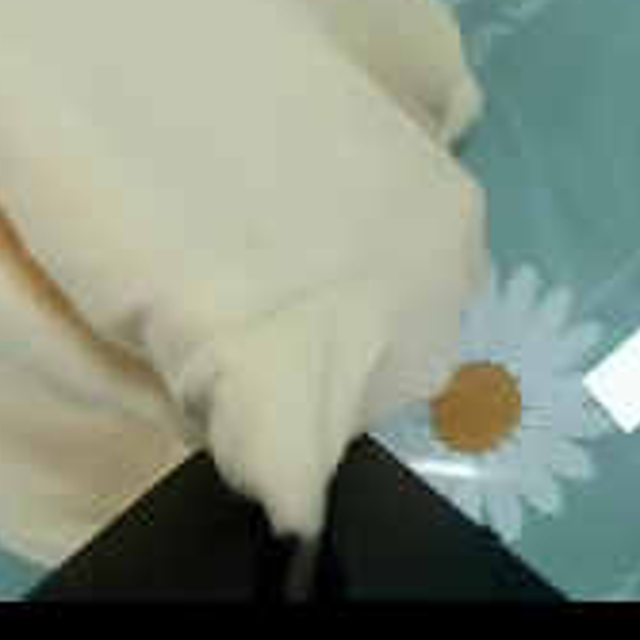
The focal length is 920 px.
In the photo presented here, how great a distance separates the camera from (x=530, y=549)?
380 mm

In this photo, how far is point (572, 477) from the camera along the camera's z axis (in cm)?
38.0

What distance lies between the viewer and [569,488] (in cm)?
38.0

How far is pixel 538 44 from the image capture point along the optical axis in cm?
35.1

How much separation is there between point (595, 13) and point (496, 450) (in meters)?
0.17

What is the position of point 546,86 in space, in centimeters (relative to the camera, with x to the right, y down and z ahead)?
(8.7, -9.0, 35.4)

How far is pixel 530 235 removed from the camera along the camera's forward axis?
36.0 cm

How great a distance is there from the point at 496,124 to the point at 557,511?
0.16m

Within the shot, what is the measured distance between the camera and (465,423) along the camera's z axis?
1.193 ft

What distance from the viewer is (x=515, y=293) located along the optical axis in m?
0.36

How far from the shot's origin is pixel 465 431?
36.4 centimetres

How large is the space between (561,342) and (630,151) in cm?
8.1

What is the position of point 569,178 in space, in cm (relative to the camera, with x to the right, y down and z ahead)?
(9.8, -5.6, 36.1)

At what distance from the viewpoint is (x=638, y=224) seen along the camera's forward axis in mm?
372

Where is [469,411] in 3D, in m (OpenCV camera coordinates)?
(0.059, 0.036, 0.363)

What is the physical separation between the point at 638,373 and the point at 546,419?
45 mm

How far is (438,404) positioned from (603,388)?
7.2 cm
